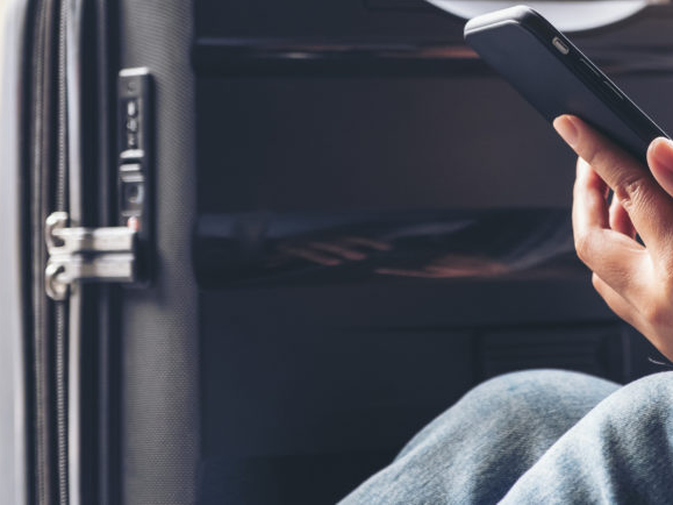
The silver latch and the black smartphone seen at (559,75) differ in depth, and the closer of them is the black smartphone.
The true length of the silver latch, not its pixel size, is 5.0 cm.
